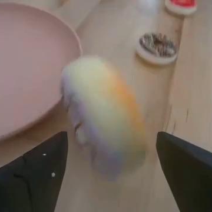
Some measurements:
Let me know the depth of the blurred yellow-orange donut at (x=104, y=121). Round it. Roughly 0.10 m.
